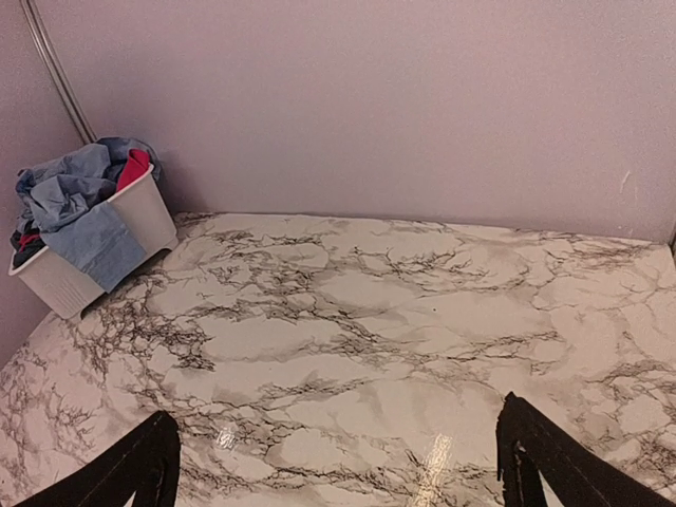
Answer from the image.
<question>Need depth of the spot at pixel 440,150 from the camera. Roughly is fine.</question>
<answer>Roughly 46 centimeters.</answer>
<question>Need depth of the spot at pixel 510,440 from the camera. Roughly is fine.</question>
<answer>Roughly 8 centimeters.</answer>
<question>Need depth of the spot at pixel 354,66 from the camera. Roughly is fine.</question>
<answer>Roughly 43 centimeters.</answer>
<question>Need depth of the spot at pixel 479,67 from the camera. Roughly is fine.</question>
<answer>Roughly 36 centimeters.</answer>
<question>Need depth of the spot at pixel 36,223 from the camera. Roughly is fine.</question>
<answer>Roughly 48 centimeters.</answer>
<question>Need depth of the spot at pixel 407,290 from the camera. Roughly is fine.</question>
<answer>Roughly 44 centimeters.</answer>
